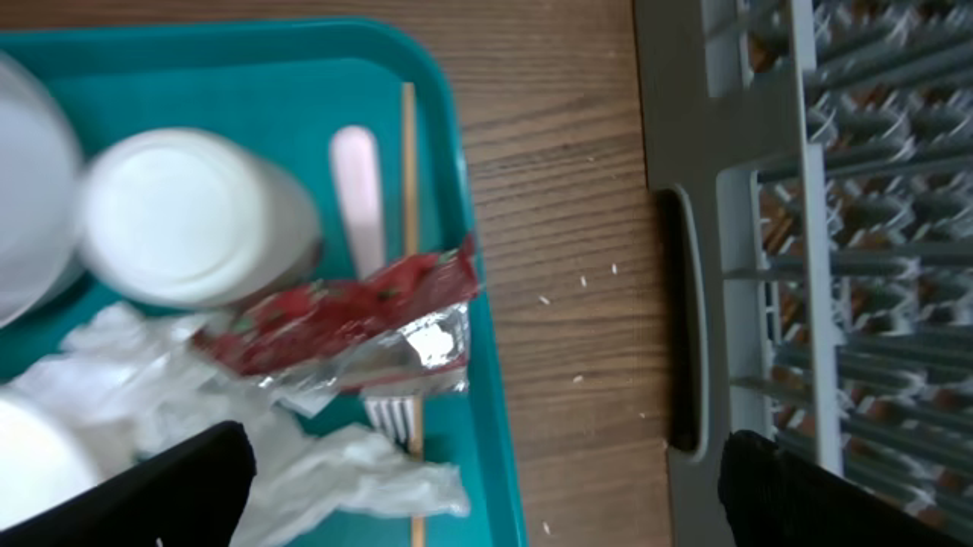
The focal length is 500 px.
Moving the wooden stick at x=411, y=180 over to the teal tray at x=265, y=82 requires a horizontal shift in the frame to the left.
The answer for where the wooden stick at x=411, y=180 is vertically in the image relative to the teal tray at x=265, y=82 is down.
